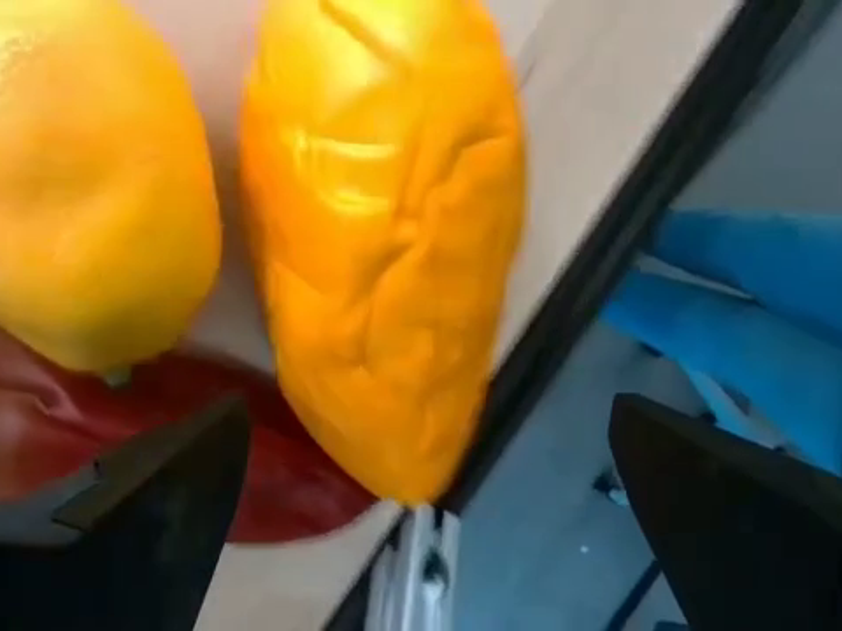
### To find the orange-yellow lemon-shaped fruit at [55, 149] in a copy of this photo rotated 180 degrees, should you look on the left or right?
Right.

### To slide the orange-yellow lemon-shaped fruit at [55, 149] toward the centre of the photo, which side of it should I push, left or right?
Left.

